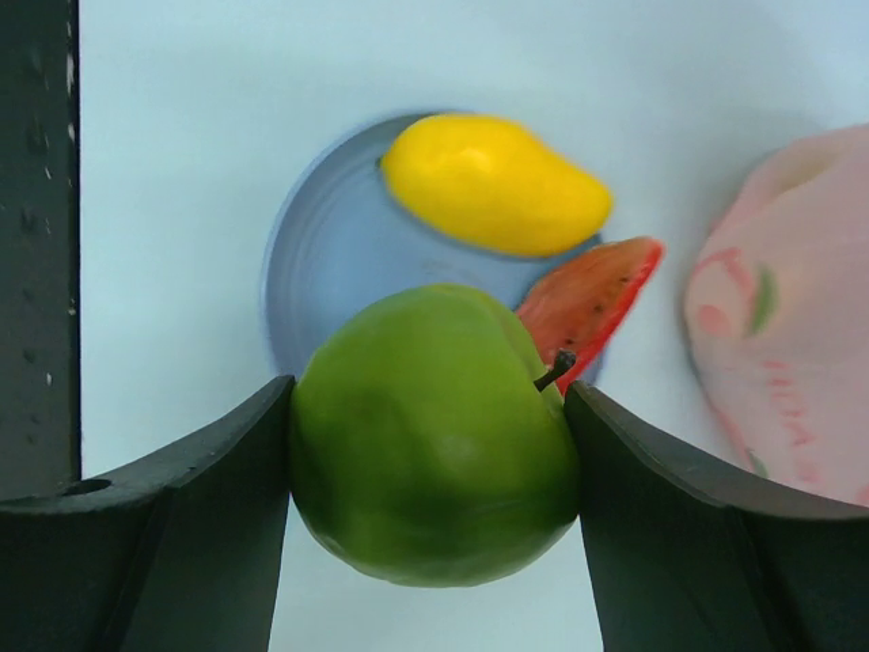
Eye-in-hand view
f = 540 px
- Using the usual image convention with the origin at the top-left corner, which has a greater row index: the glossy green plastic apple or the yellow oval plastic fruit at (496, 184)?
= the glossy green plastic apple
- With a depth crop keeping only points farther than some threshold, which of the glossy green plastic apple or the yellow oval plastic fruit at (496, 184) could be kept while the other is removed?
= the yellow oval plastic fruit
